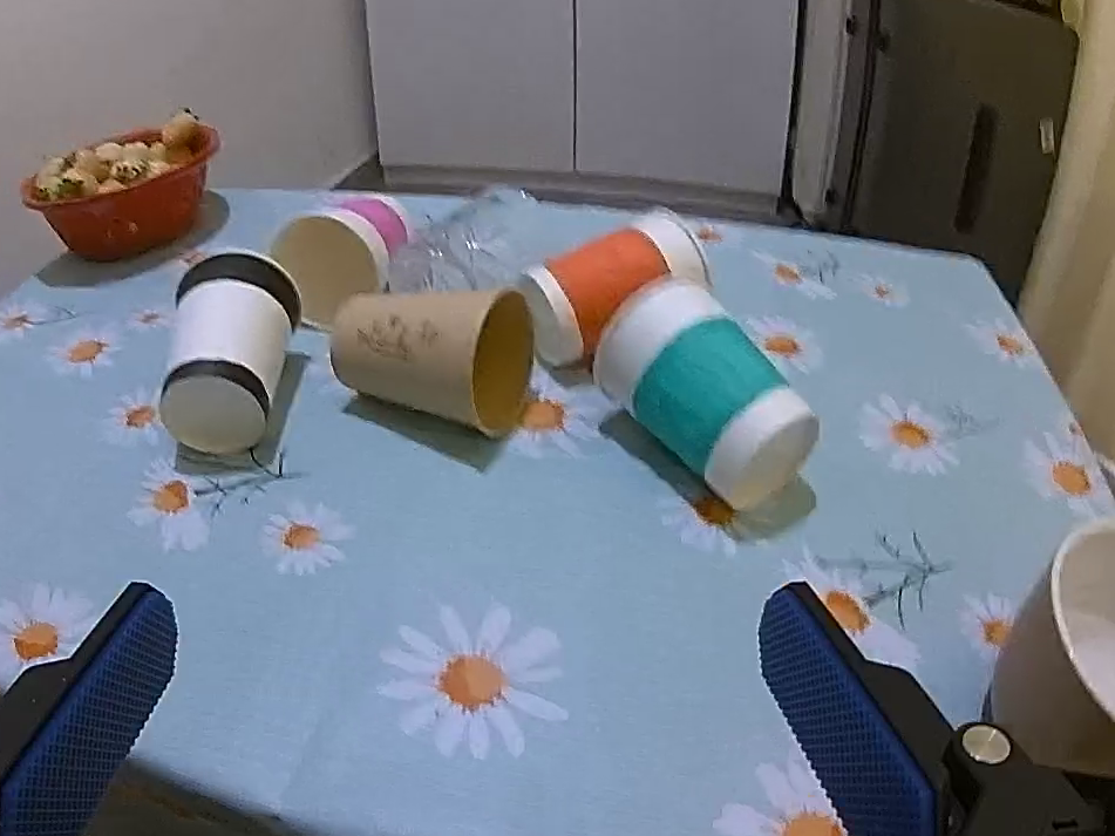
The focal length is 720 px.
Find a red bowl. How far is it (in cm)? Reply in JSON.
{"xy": [108, 226], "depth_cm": 51.8}
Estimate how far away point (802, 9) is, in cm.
128.9
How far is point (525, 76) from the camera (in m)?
1.57
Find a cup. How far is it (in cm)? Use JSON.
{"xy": [675, 359], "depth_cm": 29.9}
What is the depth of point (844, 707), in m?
0.08
